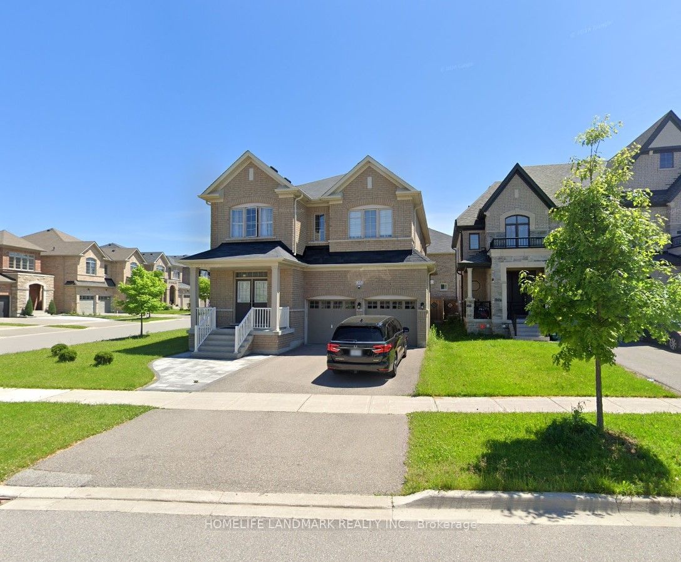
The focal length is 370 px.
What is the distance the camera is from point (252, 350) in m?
15.6

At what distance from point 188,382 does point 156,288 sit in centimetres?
1426

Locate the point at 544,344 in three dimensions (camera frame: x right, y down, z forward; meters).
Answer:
(8.69, 2.71, 15.60)

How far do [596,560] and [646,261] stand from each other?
4.48 m

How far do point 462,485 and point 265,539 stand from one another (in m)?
2.46

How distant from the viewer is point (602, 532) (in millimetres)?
3898

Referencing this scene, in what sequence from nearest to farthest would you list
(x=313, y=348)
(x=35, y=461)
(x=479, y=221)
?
(x=35, y=461), (x=313, y=348), (x=479, y=221)

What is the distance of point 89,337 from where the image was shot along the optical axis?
24.0 m

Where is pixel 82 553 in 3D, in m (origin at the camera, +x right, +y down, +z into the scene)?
(-2.55, 2.70, 3.62)

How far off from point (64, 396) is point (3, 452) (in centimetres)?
382

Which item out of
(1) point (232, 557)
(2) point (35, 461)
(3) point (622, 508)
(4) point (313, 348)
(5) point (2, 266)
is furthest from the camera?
(5) point (2, 266)

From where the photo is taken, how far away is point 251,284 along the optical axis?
1817cm

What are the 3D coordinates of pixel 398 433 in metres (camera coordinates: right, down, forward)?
(1.06, 2.78, 6.67)

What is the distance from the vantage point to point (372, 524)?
13.4ft

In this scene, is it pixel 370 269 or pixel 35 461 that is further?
pixel 370 269

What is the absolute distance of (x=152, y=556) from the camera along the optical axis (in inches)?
140

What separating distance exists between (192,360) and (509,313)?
58.0 feet

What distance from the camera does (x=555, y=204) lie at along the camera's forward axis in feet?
74.5

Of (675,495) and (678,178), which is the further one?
(678,178)

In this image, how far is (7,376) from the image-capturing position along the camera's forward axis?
1123 centimetres

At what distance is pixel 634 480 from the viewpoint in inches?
186

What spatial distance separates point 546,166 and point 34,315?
52.7 meters

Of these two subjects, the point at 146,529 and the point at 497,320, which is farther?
the point at 497,320
